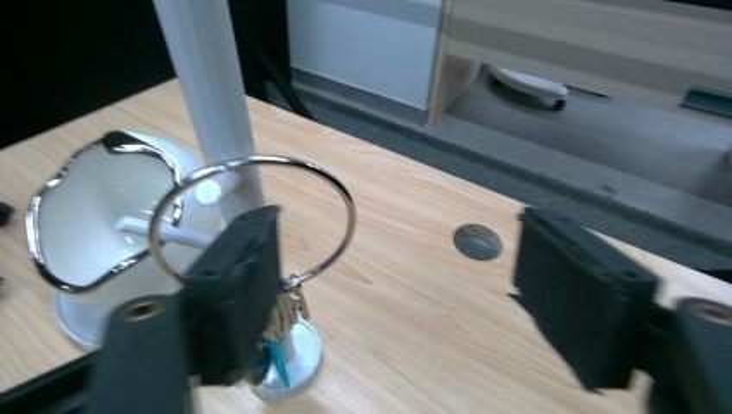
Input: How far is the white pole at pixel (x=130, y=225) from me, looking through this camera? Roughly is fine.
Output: ~0.16 m
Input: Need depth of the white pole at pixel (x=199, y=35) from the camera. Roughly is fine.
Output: ~0.11 m
